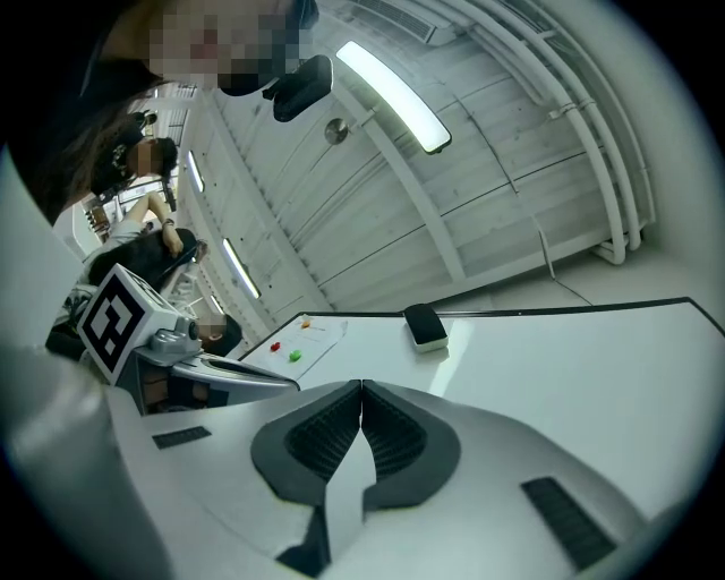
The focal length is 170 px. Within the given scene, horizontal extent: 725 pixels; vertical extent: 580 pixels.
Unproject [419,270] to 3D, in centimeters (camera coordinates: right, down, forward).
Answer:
(54.2, -21.1, 154.5)

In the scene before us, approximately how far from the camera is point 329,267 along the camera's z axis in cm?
207.5

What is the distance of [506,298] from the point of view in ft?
3.325

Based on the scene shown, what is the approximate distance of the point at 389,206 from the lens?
4.613 ft

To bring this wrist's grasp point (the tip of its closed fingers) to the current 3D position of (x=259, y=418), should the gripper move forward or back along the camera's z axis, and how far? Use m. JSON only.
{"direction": "back", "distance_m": 0.049}

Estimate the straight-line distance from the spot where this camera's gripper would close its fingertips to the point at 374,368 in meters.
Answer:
0.178

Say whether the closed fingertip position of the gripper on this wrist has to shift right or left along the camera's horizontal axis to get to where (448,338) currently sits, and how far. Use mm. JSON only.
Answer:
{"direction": "right", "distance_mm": 144}

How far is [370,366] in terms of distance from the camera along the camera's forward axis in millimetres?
275

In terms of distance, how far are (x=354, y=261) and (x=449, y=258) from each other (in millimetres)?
1006

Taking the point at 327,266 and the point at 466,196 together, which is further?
the point at 327,266

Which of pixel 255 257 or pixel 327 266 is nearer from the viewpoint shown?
pixel 327 266

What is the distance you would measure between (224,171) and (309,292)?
9.313 ft

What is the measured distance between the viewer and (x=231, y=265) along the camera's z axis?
2.754 meters

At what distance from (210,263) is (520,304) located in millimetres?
6991

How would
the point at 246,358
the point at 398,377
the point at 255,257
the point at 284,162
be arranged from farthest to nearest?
the point at 255,257, the point at 284,162, the point at 246,358, the point at 398,377

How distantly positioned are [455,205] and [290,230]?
1943mm

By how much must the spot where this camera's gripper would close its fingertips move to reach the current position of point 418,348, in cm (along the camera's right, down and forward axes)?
(9.8, 3.6, 15.2)

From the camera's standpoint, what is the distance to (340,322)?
17.76 inches

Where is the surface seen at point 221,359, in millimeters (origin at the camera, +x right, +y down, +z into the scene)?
(-140, 67, 136)

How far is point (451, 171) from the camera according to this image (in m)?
1.047

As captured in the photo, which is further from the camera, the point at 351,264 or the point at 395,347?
the point at 351,264

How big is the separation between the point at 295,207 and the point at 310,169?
517 millimetres

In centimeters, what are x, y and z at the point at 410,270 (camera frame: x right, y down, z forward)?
(46.7, -21.6, 159.0)

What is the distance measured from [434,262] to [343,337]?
4.329 feet

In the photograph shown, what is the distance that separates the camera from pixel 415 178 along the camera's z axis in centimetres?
103.0

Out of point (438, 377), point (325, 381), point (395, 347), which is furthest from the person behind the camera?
point (395, 347)

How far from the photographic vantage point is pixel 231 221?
2705 mm
